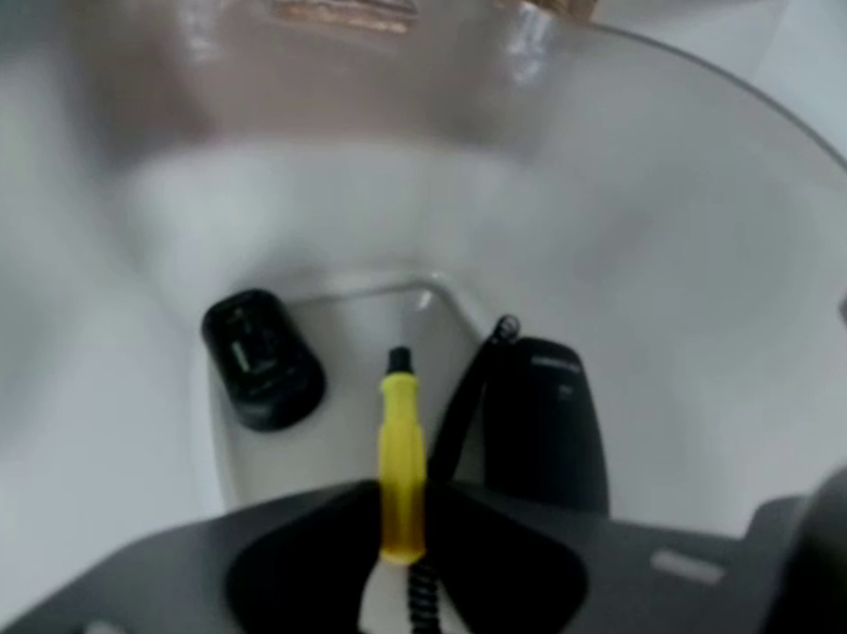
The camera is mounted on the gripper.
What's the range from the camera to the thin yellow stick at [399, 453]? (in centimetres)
10.9 centimetres

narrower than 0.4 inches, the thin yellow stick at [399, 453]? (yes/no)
no

